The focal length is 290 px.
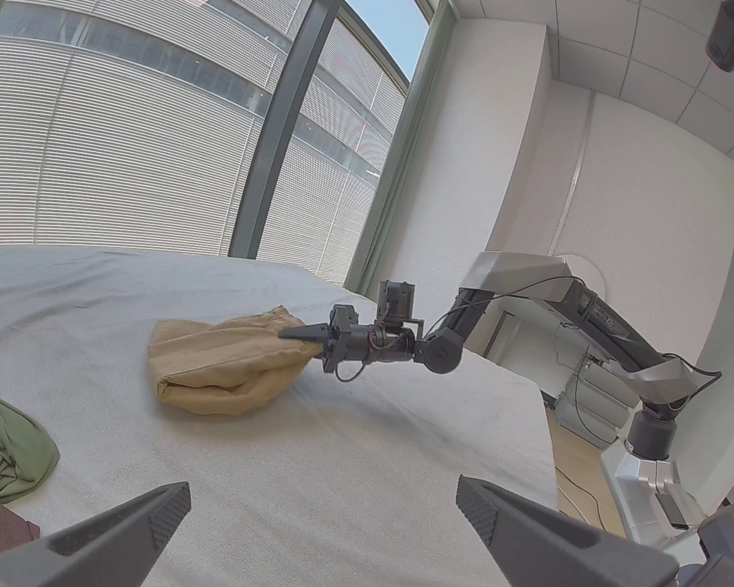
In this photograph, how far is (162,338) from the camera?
35.4cm

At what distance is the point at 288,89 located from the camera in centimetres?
132.5

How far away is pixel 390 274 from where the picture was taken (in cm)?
225.1

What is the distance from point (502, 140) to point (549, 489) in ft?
7.198

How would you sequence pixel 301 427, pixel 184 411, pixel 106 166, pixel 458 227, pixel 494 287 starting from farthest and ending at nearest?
pixel 458 227 → pixel 106 166 → pixel 494 287 → pixel 301 427 → pixel 184 411

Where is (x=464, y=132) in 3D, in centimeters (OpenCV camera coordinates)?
(74.4, -120.7, 202.3)

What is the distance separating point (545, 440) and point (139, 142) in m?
1.697

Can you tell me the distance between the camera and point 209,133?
115.3 centimetres

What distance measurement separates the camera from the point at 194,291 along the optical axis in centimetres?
68.0

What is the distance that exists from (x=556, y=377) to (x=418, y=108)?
247.7 cm

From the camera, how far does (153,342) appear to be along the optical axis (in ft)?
1.125

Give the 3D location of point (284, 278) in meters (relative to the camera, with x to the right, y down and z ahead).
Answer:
(-0.361, -0.074, 1.238)

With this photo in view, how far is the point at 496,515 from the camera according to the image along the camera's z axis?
0.070m

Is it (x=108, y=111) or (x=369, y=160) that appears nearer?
(x=108, y=111)

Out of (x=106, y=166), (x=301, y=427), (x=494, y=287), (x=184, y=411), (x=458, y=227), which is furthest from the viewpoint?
(x=458, y=227)

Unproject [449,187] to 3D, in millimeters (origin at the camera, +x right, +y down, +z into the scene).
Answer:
(614, -780, 2078)

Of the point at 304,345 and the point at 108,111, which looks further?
the point at 108,111

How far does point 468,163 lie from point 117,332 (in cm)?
226.3

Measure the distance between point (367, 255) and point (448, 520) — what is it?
6.547 feet

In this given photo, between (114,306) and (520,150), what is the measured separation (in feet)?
8.076

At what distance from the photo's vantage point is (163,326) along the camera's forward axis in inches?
15.17

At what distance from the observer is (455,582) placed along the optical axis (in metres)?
0.192

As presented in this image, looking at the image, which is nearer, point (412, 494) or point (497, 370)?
point (412, 494)
